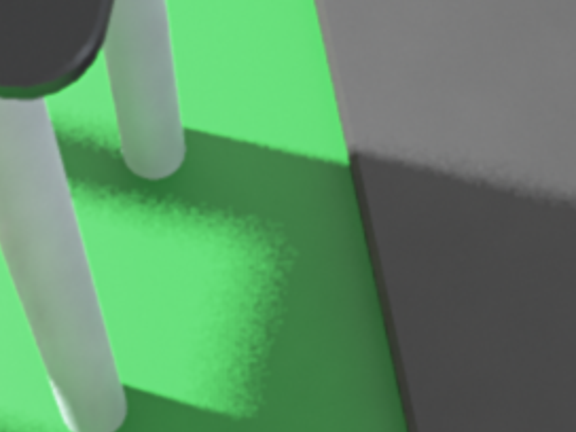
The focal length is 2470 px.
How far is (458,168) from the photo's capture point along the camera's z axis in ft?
2.225

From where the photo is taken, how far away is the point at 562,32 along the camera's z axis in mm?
691

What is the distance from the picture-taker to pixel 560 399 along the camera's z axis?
0.657 m

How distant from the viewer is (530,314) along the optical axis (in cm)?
66.5
